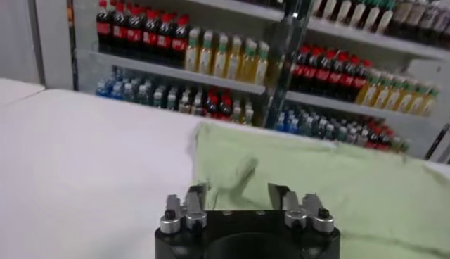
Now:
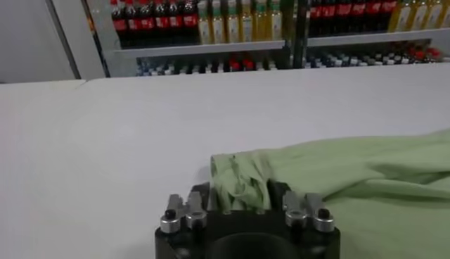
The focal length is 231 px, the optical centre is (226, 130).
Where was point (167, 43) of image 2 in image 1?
[149, 60]
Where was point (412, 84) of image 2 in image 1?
[380, 174]
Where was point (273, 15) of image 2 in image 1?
[260, 62]
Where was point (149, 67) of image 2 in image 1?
[124, 76]
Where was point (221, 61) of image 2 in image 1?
[200, 90]
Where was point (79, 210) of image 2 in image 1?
out of view
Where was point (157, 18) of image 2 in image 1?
[145, 33]
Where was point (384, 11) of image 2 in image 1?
[354, 86]
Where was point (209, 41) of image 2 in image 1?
[192, 69]
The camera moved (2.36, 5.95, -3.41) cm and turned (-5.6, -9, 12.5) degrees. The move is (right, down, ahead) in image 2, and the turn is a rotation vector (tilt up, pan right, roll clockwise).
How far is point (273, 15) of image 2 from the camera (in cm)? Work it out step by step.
In image 1: (260, 62)
Lens distortion: small
Without the rotation = (260, 62) rotated by (5.6, 9, -12.5) degrees = (281, 24)
Disparity in y = 24 - 15 = 9 px, too small to triangulate
Depth ~ 114.1 cm
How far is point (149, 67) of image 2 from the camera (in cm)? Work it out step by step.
In image 1: (124, 76)
Lens distortion: small
Without the rotation = (124, 76) rotated by (5.6, 9, -12.5) degrees = (152, 75)
Disparity in y = 75 - 67 = 8 px, too small to triangulate
Depth ~ 142.2 cm
